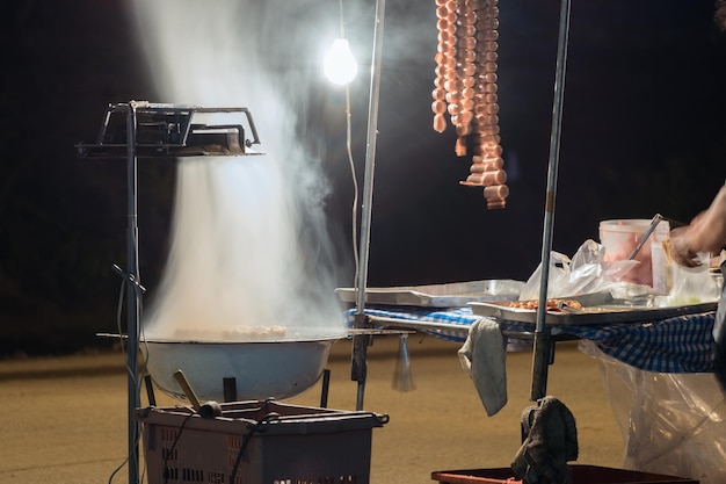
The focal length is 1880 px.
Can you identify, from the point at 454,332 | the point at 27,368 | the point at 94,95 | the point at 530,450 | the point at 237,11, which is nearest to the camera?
the point at 530,450

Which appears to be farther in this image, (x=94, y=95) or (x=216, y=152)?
(x=94, y=95)

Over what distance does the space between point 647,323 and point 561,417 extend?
2.53 ft

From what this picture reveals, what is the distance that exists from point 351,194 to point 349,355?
22.6 ft

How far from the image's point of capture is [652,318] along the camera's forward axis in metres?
7.30

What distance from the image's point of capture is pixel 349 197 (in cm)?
2755

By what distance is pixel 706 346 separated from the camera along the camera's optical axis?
7.43 m

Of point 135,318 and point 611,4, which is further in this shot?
point 611,4

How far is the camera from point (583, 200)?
3001 cm

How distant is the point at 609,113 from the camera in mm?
30655

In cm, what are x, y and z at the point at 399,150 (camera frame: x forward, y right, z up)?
(2775, 54, 135)

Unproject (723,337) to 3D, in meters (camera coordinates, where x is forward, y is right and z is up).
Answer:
(7.29, 1.40, -0.37)

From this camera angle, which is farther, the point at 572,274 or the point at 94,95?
the point at 94,95

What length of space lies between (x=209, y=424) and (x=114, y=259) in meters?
21.1

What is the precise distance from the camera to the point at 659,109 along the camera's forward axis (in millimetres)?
31675

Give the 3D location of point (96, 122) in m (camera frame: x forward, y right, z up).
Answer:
(27.03, -3.82, 1.72)

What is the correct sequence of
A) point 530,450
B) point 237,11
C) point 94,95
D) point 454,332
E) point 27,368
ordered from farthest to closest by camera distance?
point 94,95
point 27,368
point 237,11
point 454,332
point 530,450

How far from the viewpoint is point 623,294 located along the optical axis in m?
8.04

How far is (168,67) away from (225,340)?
1.78 metres

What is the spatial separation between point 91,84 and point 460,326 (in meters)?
19.8

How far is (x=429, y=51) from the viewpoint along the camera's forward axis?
27.4m

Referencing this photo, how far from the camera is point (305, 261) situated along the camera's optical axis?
9.32 m

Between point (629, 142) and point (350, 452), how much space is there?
25382mm
